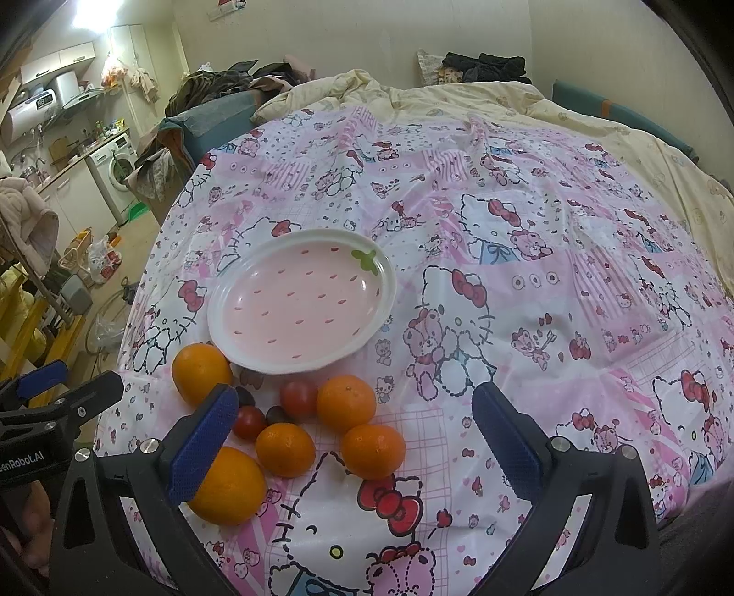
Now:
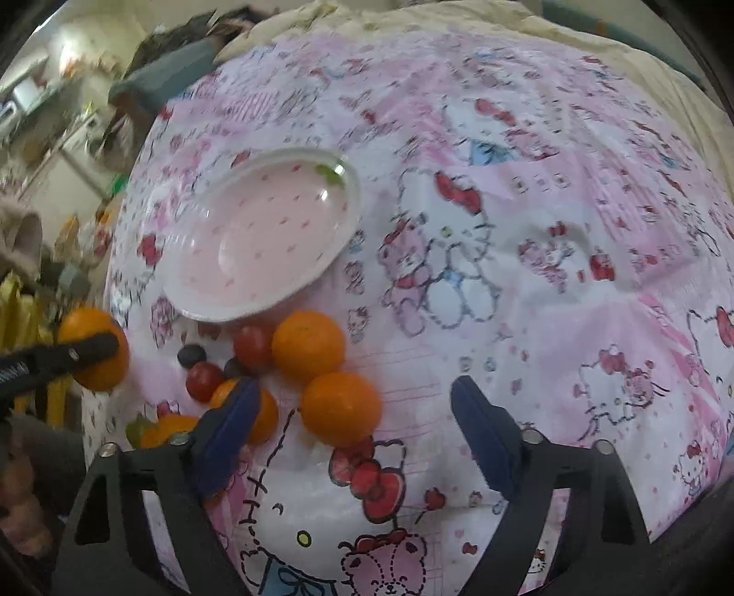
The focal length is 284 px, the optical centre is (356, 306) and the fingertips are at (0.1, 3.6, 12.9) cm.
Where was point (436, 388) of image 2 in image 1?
[444, 440]
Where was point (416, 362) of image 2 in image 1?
[430, 420]
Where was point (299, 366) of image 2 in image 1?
[342, 417]
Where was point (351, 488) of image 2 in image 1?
[377, 511]
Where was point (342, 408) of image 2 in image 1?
[380, 447]
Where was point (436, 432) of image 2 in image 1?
[444, 470]
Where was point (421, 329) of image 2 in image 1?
[435, 395]
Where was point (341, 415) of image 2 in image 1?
[378, 453]
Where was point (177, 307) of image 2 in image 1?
[225, 354]
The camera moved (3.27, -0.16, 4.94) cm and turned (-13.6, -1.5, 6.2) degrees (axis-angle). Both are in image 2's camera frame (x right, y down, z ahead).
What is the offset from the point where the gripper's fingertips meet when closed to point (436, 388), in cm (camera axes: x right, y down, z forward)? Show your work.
Same point in image 1: (444, 440)
Lens distortion: too large to triangulate
Depth ~ 14.9 cm
Right of the camera ~ 4.5 cm
Down from the camera ~ 4.6 cm
Offset = (right, down, depth) - fingertips = (4.5, 4.6, 14.9) - (0.1, 3.6, 12.9) = (4.4, 1.0, 2.0) cm
Between the fingers? no
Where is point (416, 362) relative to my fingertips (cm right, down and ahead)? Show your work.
Same point in image 1: (430, 420)
Lens distortion: too large to triangulate
Depth ~ 15.9 cm
Right of the camera ~ 3.5 cm
Down from the camera ~ 3.3 cm
Offset = (right, down, depth) - fingertips = (3.5, 3.3, 15.9) - (0.1, 3.6, 12.9) = (3.4, -0.3, 3.0) cm
Between the fingers? no
